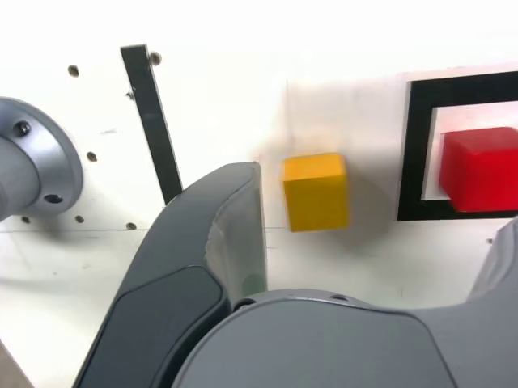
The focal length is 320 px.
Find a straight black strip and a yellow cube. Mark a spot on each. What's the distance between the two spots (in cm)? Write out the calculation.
Straight black strip: at (151, 122), depth ≈ 23.9 cm
Yellow cube: at (316, 192), depth ≈ 20.4 cm
Difference across the image ≈ 13.0 cm
Depth difference = 23.9 − 20.4 = 3.5 cm
Straight-line distance = √(difference across the image² + depth difference²) = √(13.0² + 3.5²) = 13.5 cm
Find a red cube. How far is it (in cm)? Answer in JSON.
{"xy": [481, 168], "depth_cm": 18.0}
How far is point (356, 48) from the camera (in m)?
0.198
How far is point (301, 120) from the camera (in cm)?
22.3
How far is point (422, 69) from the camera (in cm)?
19.8
